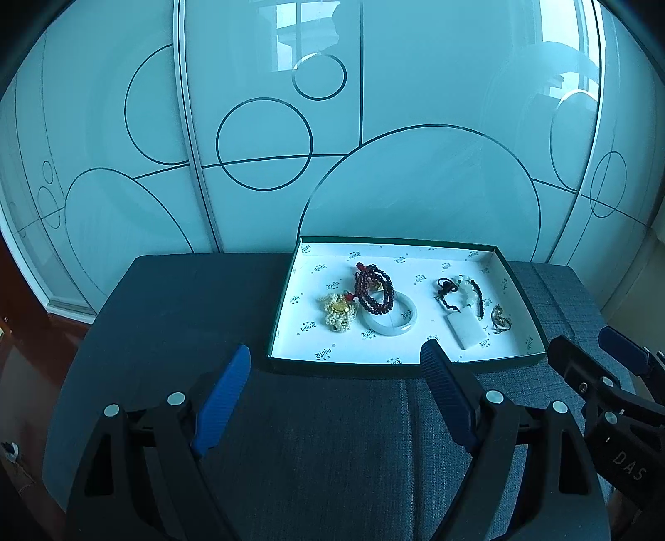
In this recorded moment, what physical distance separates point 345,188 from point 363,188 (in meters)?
0.03

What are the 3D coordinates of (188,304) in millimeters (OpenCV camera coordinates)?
(-216, 37, 328)

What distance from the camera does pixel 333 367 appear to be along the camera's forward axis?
234 mm

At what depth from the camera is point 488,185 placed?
349 mm

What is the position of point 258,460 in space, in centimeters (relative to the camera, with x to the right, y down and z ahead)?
(-7.2, 16.9, 18.5)

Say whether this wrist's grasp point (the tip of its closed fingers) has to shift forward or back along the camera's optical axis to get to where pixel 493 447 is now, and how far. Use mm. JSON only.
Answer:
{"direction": "back", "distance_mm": 82}

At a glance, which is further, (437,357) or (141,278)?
(141,278)

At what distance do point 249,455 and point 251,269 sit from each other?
0.894ft

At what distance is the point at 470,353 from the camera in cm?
26.7

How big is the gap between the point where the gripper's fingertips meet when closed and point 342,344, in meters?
0.16

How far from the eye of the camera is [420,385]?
24.3 centimetres

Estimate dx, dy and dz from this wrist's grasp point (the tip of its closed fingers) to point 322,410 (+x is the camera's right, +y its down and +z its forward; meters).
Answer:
(-0.013, 0.095, 0.096)

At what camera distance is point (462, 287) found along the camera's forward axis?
13.57 inches

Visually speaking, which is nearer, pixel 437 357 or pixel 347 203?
pixel 437 357

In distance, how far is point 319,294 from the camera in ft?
1.11

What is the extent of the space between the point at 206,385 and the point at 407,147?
0.37 meters

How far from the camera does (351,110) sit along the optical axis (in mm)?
293

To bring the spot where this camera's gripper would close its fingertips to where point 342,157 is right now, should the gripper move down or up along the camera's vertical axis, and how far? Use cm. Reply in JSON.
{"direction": "up", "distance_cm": 21.0}

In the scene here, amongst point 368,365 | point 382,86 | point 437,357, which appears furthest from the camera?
point 382,86

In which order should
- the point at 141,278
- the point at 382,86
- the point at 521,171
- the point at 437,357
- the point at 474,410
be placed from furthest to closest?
the point at 141,278
the point at 521,171
the point at 382,86
the point at 437,357
the point at 474,410

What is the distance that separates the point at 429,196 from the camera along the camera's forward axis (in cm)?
37.4

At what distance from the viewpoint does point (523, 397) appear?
0.21 m

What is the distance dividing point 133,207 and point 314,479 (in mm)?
551

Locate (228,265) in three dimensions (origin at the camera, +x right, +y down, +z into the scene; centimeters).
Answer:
(-17.6, -2.1, 39.2)

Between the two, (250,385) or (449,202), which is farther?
(449,202)

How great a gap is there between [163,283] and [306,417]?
32.3cm

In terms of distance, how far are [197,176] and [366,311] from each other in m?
0.34
